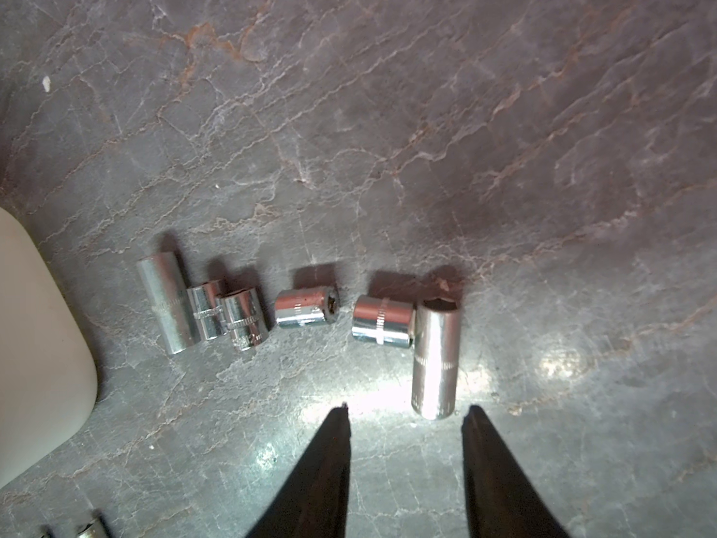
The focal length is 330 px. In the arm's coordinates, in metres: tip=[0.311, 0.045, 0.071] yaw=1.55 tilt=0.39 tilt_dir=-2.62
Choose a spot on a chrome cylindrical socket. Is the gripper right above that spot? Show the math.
Chrome cylindrical socket: pixel (438, 313)
Where the gripper would land: (425, 357)
Gap right in the image ≈ 0.005 m
Gap up in the image ≈ 0.018 m
Image right, in the arm's axes = (cos(yaw), sin(yaw)) = (cos(1.55), sin(1.55)) = (0.021, 1.000)
Image up, in the arm's axes = (-sin(yaw), cos(yaw)) = (-1.000, 0.021)
Move = gap right × image right + gap up × image up = 0.005 × (0.021, 1.000) + 0.018 × (-1.000, 0.021) = (-0.018, 0.005) m
New position = tip + move = (0.311, 0.045) + (-0.018, 0.005) = (0.293, 0.050) m
Length of the move = √((-0.018)² + 0.005²) = 0.019 m
Lined up (within 0.02 m)? 0.019 < 0.02, so yes
